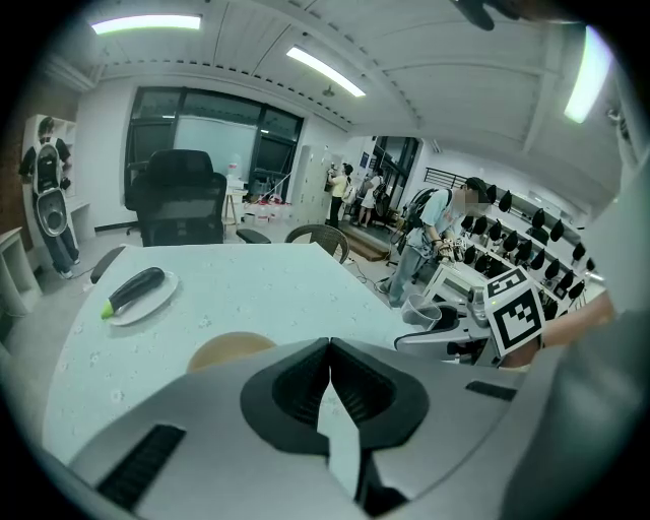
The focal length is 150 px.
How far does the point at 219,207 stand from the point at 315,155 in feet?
9.348

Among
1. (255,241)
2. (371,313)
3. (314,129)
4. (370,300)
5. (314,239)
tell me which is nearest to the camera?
(371,313)

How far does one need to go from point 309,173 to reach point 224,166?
176.7 centimetres

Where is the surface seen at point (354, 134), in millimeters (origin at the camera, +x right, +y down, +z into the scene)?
(684, -3271, 3243)

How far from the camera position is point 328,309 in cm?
33.8

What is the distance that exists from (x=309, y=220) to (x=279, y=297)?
344.6 cm

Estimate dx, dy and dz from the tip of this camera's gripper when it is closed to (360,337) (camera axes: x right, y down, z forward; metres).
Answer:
(0.055, 0.098, 0.175)

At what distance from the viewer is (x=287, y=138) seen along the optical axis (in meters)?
2.939

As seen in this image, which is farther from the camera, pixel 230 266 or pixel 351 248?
pixel 351 248

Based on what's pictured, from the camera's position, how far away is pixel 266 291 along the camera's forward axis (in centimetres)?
33.2

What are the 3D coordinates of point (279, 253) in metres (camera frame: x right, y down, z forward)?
(-0.164, -0.029, 0.506)

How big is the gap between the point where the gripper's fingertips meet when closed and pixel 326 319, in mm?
211

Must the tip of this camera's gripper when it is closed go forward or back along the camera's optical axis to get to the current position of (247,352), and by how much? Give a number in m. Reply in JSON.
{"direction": "forward", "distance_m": 0.063}

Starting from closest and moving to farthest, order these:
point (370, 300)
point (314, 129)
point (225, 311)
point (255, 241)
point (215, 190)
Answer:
point (225, 311) < point (370, 300) < point (255, 241) < point (215, 190) < point (314, 129)

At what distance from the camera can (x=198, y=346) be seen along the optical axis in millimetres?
176

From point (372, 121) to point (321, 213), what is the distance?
100.24 inches

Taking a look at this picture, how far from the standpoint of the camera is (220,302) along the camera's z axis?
0.265m

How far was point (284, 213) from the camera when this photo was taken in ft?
10.951

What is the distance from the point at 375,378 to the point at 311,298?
29.4cm

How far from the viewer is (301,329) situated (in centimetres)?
27.1

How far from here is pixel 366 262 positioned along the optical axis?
272.1cm

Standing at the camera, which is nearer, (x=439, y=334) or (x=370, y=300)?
(x=439, y=334)

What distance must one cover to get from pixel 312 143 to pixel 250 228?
7.871ft

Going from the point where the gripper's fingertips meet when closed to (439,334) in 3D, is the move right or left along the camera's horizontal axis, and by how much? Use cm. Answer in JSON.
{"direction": "right", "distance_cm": 12.2}

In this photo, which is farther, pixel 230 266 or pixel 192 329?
pixel 230 266

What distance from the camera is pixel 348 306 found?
0.364m

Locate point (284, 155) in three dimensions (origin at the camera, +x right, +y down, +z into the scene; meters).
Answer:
(-1.019, -2.505, 3.129)
